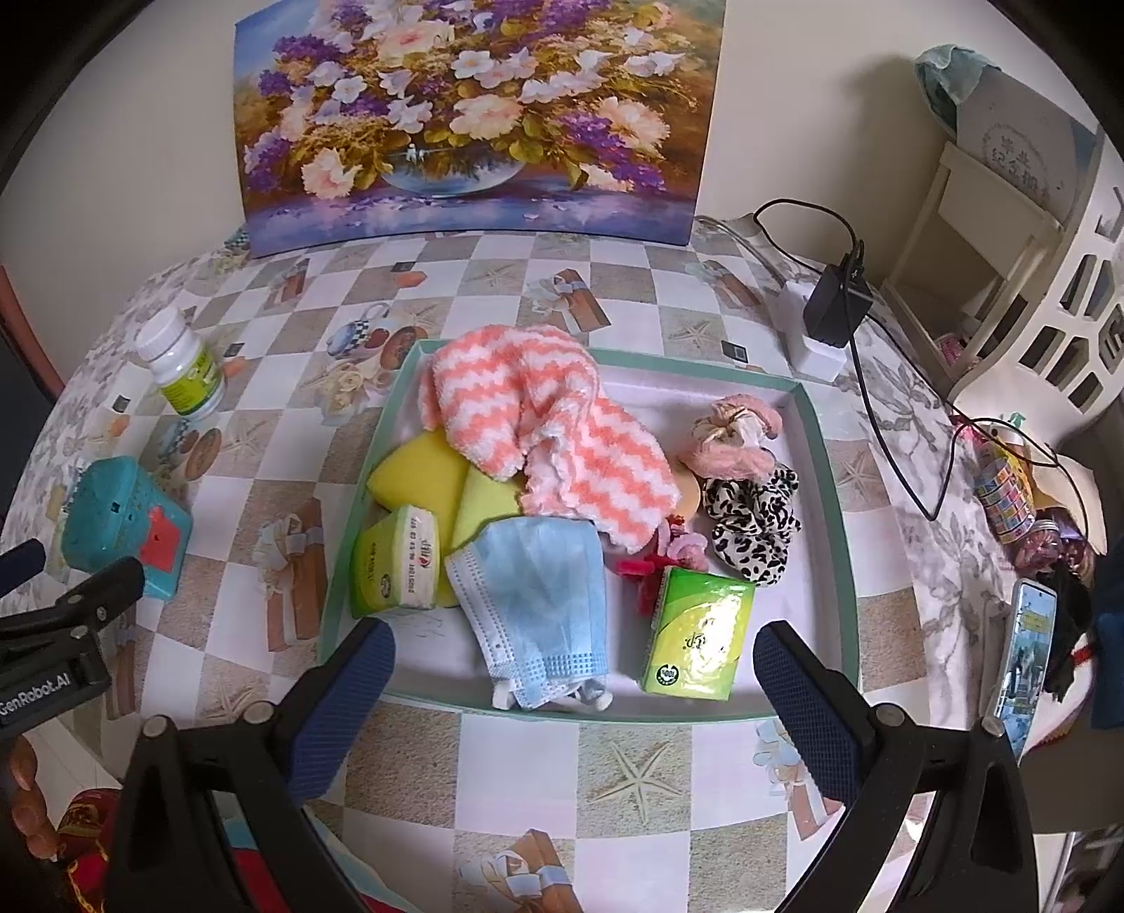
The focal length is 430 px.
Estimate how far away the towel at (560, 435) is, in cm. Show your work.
Actual size ≈ 15.2 cm
Opposite edges: (453, 342), (659, 522)
Size in pixels = sqrt((659 - 453)^2 + (522 - 342)^2) = 274 px
Distance = focal length * actual size / size in pixels = 430 * 15.2 / 274 = 23.9 cm
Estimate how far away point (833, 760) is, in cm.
6.1
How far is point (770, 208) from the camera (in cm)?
44.8
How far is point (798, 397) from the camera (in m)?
0.291
